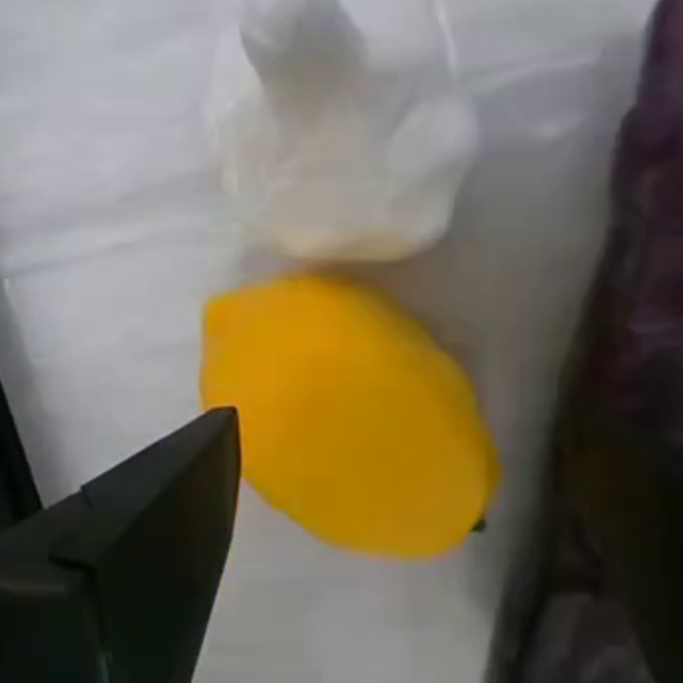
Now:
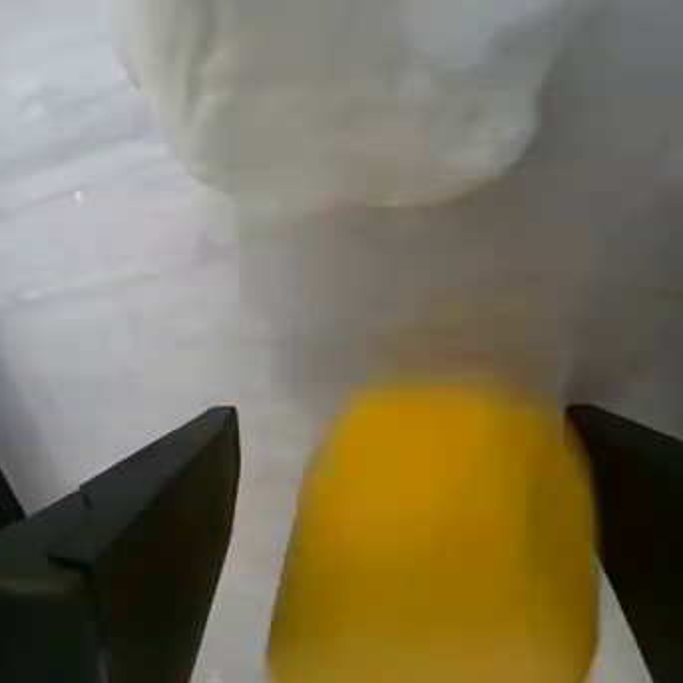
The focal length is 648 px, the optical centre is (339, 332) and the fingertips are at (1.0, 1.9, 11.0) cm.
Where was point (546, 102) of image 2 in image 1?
[459, 206]
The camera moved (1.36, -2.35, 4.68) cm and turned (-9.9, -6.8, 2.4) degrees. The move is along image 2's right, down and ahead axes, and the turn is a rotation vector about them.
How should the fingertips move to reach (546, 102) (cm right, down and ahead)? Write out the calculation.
In image 1: (459, 206)
Lens distortion: small
With the camera's turn undone = (459, 206) rotated by (9.9, 6.8, -2.4) degrees = (541, 71)
Shift in y = 71 - 102 = -31 px
Pixels from centre = 71 - 332 = -261 px
Depth = (focal length · move down - pixels from centre · move ahead) / shift = (648 · (-2.35) - (-261) · 4.68) / (-31) = (-1522.8 - (-1221.48)) / (-31) = -301.32 / (-31) = 9.7 cm
Right of the camera = (x - centre x) · depth / focal length = (546 - 339) · 9.7 / 648 = 3.1 cm
Down from the camera = (y - centre y) · depth / focal length = (102 - 332) · 9.7 / 648 = -3.4 cm
Offset = (right, down, depth) - fingertips = (3.1, -3.4, 9.7) - (1.0, 1.9, 11.0) = (2.1, -5.3, -1.3) cm
Between the fingers? no
